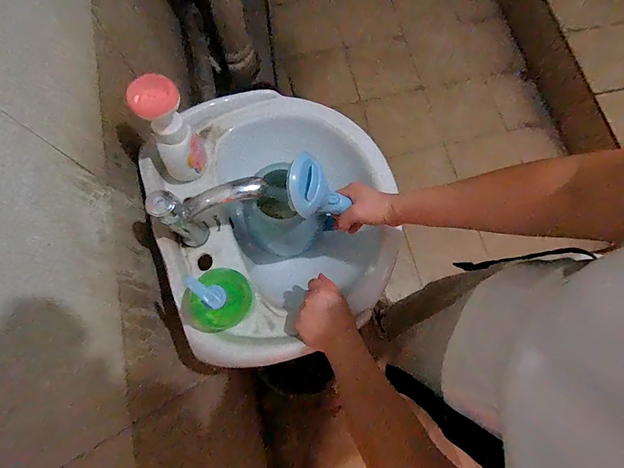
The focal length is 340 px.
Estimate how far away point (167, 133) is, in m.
0.48
